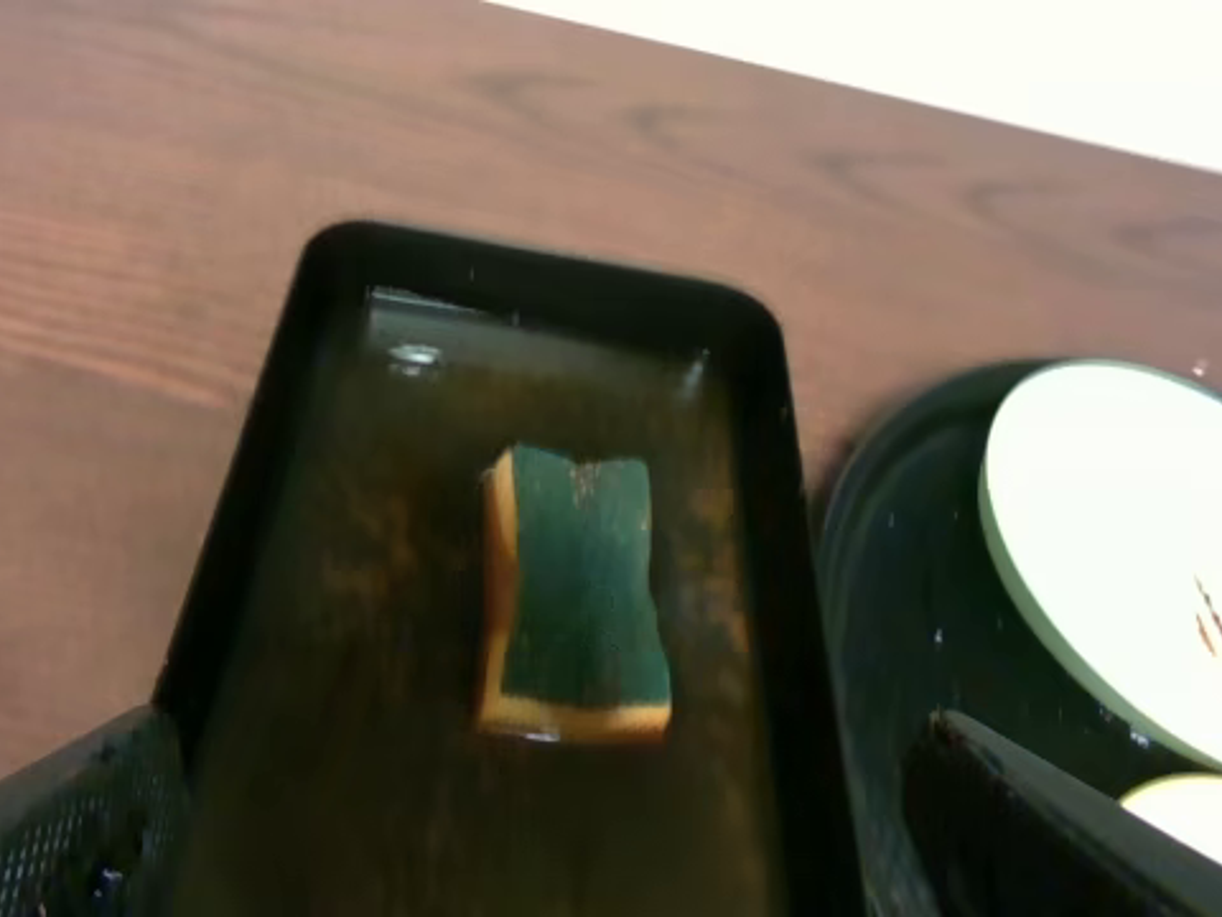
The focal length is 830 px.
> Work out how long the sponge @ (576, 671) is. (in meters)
0.088
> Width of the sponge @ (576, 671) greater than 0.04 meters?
yes
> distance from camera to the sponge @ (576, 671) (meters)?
0.238
